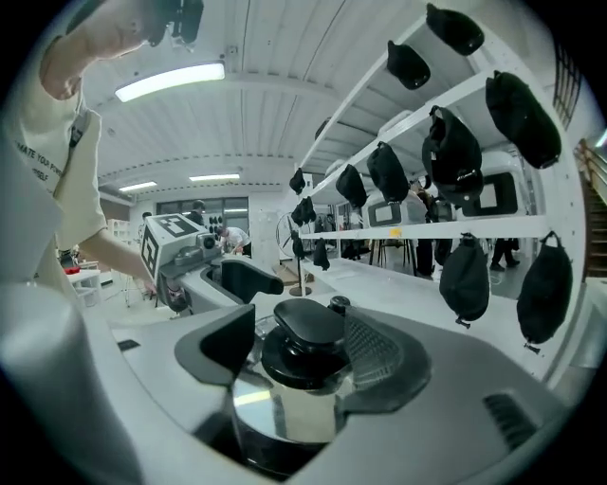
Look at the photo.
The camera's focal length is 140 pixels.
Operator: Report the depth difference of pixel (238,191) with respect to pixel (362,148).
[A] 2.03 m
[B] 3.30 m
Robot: [B] 3.30 m
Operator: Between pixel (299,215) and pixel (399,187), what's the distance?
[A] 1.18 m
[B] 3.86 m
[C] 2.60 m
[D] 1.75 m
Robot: [A] 1.18 m
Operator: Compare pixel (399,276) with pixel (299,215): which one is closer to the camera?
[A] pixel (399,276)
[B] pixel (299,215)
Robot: [A] pixel (399,276)
